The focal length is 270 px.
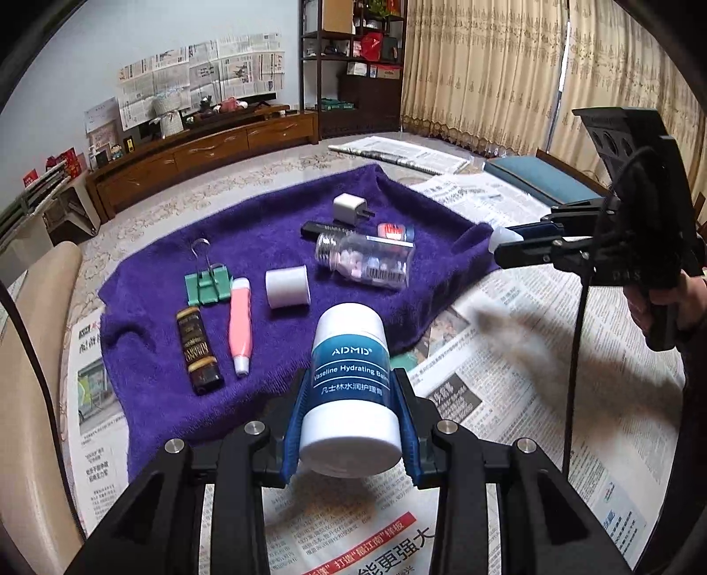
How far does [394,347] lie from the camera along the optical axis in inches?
7.23

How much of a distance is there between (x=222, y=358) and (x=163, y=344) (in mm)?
60

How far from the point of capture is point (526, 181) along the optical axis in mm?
708

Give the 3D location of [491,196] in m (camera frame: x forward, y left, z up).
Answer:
(0.395, -0.243, 0.192)

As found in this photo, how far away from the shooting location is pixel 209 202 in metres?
0.357

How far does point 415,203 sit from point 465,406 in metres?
0.230

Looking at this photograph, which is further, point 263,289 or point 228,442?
point 263,289

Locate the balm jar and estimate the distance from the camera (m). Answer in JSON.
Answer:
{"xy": [348, 389], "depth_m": 0.092}

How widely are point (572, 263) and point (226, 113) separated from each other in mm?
2071

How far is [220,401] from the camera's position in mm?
124

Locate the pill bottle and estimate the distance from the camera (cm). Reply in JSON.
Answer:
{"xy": [364, 265], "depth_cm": 21.7}

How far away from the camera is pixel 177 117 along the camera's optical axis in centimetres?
120.8

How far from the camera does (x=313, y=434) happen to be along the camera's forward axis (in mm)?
83

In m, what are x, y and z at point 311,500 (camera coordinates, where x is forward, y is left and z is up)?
(0.122, 0.021, -0.107)

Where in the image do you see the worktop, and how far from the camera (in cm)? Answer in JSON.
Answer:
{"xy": [552, 442], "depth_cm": 13.7}

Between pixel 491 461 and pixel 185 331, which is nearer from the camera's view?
pixel 491 461

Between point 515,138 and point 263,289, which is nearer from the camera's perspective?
point 263,289

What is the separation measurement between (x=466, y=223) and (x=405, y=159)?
0.296 metres

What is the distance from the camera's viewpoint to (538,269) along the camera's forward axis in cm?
26.6

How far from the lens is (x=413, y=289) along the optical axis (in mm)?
181
